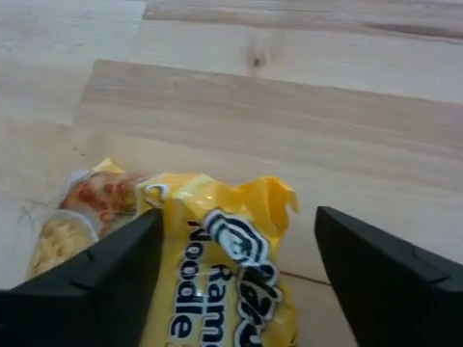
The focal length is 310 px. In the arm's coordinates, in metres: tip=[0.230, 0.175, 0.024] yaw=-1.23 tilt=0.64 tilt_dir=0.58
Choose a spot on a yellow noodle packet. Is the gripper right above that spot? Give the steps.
Yellow noodle packet: pixel (221, 306)
Where the gripper would land: (247, 223)
Error right in the picture ≈ -0.007 m
Error up in the picture ≈ -0.025 m
Picture right, in the arm's axes = (cos(yaw), sin(yaw)) = (cos(-1.23), sin(-1.23)) = (0.334, -0.942)
Picture up, in the arm's axes = (-sin(yaw), cos(yaw)) = (0.942, 0.334)
Move = error right × picture right + error up × picture up = -0.007 × (0.334, -0.942) + (-0.025) × (0.942, 0.334) = (-0.026, -0.002) m
New position = tip + move = (0.230, 0.175) + (-0.026, -0.002) = (0.204, 0.173) m
Distance to move = √((-0.026)² + (-0.002)²) = 0.026 m
Lined up (within 0.02 m)? 0.026 ≥ 0.02, so no
